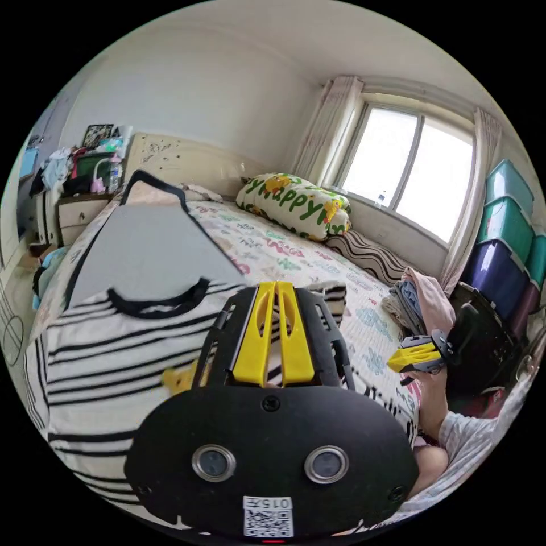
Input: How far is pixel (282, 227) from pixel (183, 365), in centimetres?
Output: 135.9 cm
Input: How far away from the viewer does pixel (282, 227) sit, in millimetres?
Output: 1396 mm
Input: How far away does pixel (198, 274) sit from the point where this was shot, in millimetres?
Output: 395 mm
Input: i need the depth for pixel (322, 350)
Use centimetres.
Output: 7.0 cm
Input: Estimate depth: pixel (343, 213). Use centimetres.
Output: 120.8 cm
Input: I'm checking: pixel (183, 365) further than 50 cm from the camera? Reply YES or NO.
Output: NO
